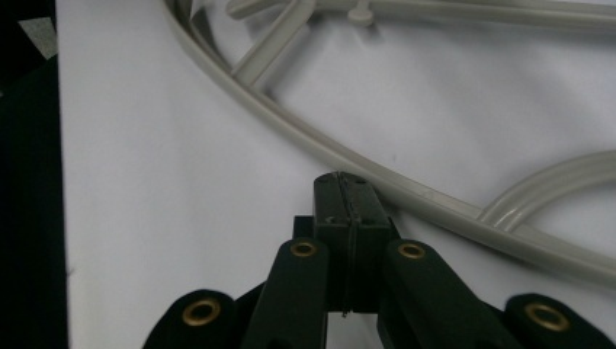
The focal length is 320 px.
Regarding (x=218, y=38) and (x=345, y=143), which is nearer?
(x=345, y=143)

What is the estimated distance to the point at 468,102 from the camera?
124 millimetres

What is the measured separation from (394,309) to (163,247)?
93 millimetres

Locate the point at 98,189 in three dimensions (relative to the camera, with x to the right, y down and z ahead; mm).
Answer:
(-90, 7, 135)

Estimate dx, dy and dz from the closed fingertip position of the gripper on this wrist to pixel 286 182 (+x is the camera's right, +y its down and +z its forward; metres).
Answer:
(-0.016, -0.004, 0.005)

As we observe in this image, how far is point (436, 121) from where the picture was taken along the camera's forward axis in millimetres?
123

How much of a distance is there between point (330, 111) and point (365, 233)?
0.238 feet

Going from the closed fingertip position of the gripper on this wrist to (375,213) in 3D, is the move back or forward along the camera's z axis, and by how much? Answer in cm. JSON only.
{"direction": "back", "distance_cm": 3.6}

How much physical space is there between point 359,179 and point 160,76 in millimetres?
115

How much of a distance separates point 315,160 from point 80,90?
0.418 ft

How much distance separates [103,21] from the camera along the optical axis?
0.173 m

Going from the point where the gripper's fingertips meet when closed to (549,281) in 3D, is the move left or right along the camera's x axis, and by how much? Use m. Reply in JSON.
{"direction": "right", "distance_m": 0.056}

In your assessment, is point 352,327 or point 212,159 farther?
point 212,159

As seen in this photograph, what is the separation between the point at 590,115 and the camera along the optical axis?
0.115 metres

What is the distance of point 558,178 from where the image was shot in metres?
0.085

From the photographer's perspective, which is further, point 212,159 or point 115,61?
point 115,61

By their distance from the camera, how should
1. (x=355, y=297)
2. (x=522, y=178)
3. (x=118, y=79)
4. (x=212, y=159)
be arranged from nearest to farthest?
(x=355, y=297) < (x=522, y=178) < (x=212, y=159) < (x=118, y=79)

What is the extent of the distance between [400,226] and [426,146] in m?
0.040

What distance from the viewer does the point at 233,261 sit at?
0.113 m

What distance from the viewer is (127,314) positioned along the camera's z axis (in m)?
0.115

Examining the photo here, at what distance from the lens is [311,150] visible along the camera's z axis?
0.098 m

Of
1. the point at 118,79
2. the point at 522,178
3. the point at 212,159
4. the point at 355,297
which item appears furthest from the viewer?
the point at 118,79

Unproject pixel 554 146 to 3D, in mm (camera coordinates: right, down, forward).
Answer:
(89, -10, 113)

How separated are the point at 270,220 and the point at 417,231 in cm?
4.8

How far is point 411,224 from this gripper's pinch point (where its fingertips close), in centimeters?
3.0

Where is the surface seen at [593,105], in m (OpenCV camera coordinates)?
(0.106, -0.026, 0.116)

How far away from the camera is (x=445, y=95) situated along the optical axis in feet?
0.416
